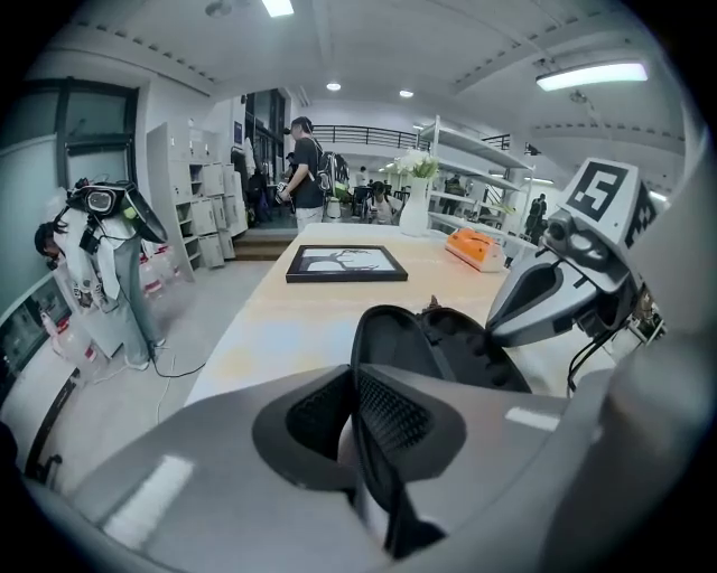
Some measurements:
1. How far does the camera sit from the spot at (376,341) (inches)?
It's roughly 5.9 in from the lens.
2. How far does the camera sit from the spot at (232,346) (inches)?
It's roughly 6.0 in from the lens.
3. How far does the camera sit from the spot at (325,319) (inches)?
It's roughly 7.9 in from the lens.
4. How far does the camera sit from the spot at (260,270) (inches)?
It's roughly 76.0 in from the lens.
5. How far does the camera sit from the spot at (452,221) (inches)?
It's roughly 59.9 in from the lens.
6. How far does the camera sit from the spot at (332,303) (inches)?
It's roughly 8.9 in from the lens.
